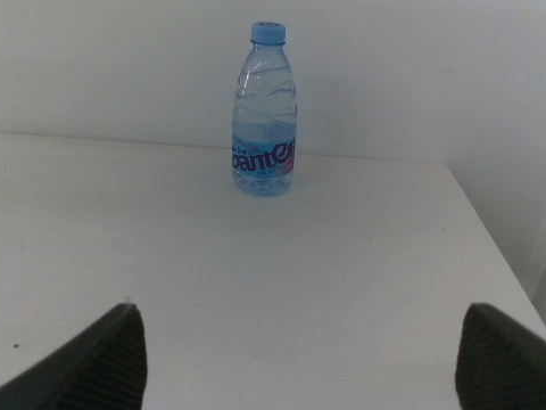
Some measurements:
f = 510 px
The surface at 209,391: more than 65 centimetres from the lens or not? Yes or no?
No

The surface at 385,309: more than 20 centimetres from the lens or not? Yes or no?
Yes

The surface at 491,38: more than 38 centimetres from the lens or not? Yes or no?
Yes

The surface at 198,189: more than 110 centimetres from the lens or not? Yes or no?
No

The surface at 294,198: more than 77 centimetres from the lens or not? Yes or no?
No

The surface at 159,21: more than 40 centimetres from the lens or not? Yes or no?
Yes

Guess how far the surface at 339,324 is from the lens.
~37.3 centimetres

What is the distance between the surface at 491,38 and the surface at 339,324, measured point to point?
~39.3 centimetres

